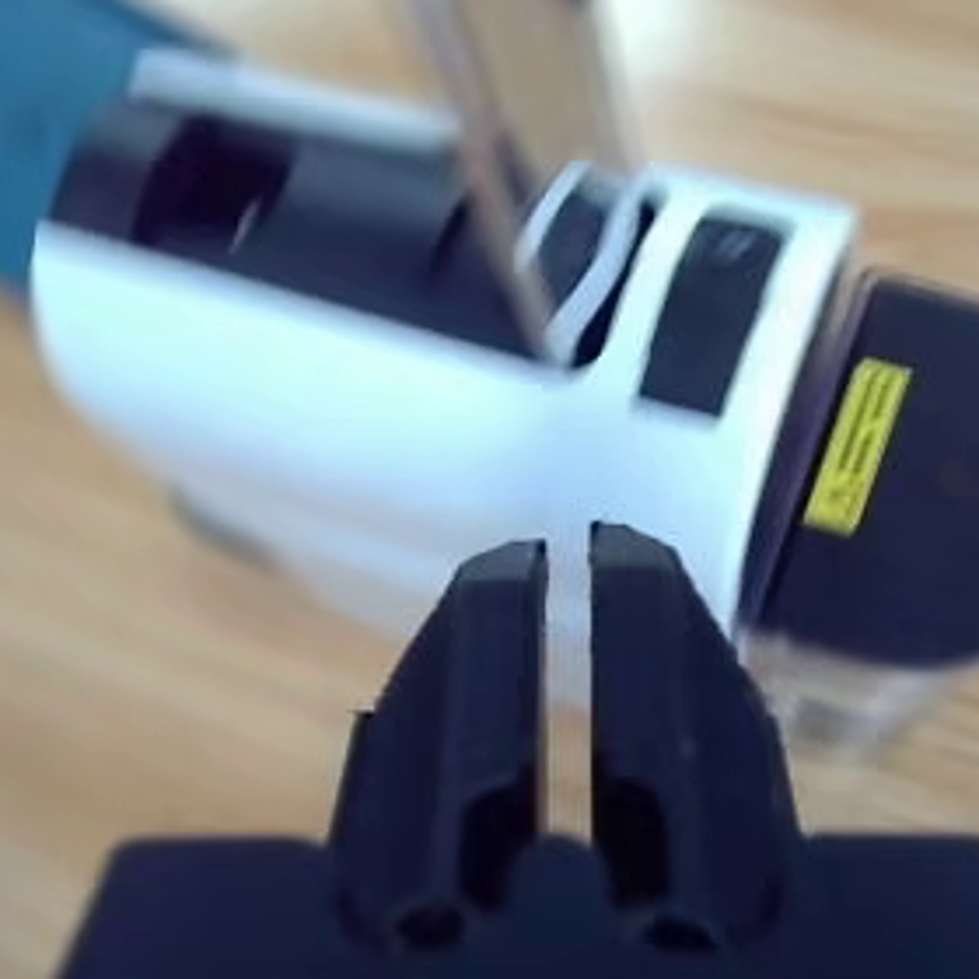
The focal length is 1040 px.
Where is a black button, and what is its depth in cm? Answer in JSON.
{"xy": [732, 253], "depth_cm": 21.9}
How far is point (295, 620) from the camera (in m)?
0.453
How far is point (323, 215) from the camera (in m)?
0.239
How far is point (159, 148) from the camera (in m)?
0.251
